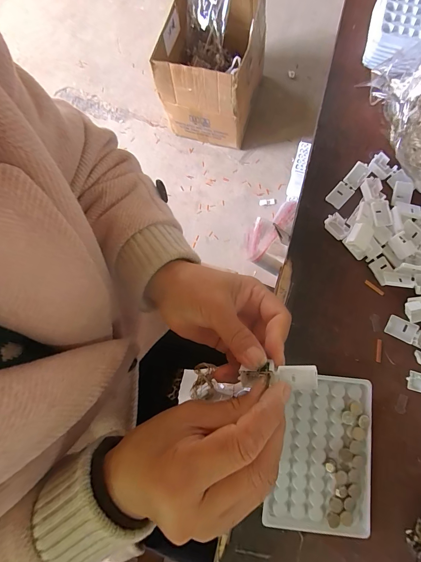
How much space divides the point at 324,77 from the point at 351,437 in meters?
1.413

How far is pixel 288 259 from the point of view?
1.009 feet

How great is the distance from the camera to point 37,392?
0.204 meters

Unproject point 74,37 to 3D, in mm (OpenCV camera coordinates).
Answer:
(-558, -1030, 1299)

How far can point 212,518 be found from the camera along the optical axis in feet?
0.542

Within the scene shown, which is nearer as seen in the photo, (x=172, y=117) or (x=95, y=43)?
(x=172, y=117)

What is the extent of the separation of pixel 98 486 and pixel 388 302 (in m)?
0.289

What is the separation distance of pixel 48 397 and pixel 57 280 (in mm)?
77

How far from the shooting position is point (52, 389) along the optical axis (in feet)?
0.694

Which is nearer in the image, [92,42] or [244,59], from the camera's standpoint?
[244,59]

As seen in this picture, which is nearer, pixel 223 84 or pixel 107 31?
pixel 223 84

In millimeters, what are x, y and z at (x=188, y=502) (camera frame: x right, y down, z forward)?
(-9, 111, 157)

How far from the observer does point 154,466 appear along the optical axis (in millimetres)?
172

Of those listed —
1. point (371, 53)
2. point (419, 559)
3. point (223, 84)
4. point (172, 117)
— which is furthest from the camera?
point (172, 117)

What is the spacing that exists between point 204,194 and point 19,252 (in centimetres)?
97.2

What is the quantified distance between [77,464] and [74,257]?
145 millimetres

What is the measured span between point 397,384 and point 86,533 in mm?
273

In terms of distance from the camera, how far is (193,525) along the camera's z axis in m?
0.160

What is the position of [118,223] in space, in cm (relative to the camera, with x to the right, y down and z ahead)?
(-8.5, -5.7, 29.7)

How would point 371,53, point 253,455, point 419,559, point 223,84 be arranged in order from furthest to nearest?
point 223,84 > point 371,53 > point 419,559 > point 253,455

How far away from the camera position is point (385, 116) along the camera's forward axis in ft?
1.001

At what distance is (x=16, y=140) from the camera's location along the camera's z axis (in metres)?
0.196

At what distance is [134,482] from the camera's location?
185 mm
